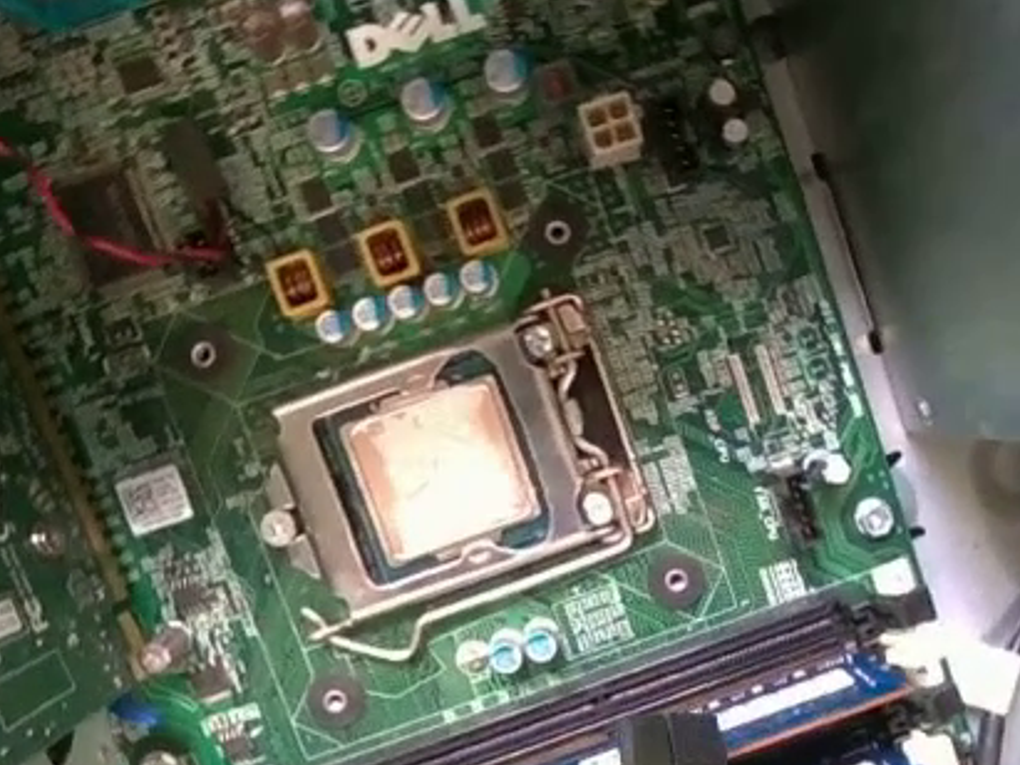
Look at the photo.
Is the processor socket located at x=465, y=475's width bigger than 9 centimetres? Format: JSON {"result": false}
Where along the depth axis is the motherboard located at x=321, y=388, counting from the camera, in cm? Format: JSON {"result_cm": 19.5}
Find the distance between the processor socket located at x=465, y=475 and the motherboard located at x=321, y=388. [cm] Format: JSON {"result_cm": 3.4}
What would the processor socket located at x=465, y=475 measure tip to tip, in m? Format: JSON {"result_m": 0.072}
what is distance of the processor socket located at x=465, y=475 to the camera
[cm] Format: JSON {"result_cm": 19.5}
